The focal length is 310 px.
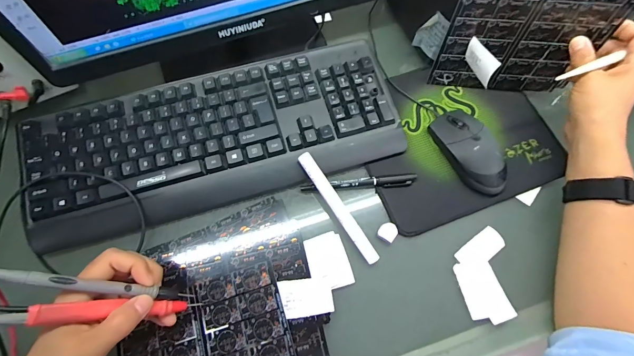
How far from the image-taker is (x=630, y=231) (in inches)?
11.77

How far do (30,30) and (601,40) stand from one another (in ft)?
1.99

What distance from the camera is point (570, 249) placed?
335 mm

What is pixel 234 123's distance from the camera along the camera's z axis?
362mm

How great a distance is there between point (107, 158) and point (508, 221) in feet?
1.53

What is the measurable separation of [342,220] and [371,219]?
0.04 metres

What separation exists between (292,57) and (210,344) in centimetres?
33.6

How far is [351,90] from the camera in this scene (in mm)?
385

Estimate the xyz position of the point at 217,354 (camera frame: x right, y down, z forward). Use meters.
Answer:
(-0.094, 0.167, 0.290)

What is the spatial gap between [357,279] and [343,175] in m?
0.12

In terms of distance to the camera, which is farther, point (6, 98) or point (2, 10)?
point (6, 98)

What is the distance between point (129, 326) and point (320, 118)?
27.8 centimetres

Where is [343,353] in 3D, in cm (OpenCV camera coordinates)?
(2.8, 18.2, 32.1)

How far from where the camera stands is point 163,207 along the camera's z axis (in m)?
0.35

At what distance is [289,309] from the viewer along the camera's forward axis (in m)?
0.31

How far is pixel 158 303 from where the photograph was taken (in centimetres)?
26.6

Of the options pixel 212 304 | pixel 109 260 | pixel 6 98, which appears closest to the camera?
pixel 109 260

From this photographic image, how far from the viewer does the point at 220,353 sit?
11.41 inches

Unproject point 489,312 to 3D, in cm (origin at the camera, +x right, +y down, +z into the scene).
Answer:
(18.2, 14.2, 33.1)

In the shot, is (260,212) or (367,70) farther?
(367,70)

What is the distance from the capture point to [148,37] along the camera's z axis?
336 millimetres

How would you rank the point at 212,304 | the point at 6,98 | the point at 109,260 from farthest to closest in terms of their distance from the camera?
the point at 6,98 > the point at 212,304 > the point at 109,260

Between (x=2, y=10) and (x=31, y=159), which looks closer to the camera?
(x=2, y=10)
